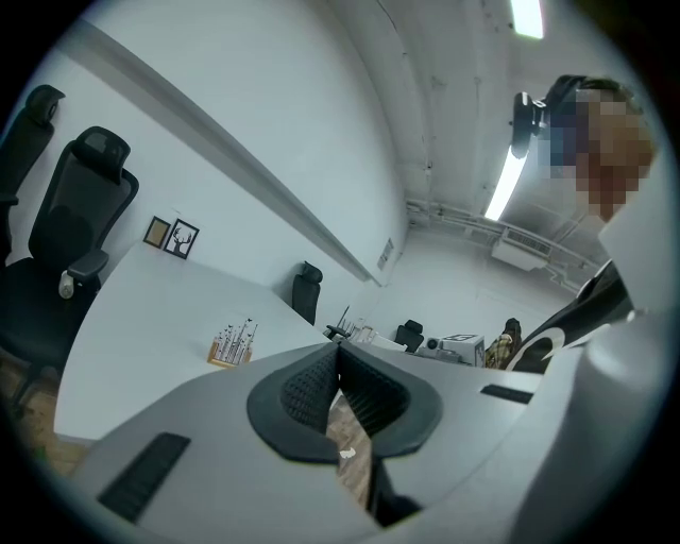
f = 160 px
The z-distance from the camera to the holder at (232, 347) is 335 millimeters.
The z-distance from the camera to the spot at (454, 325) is 2422 millimeters.
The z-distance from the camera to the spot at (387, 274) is 3164 millimeters.
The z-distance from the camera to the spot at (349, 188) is 1456 millimeters.
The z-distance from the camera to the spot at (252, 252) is 1101 millimeters.
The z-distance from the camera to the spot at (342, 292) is 2333 millimeters.
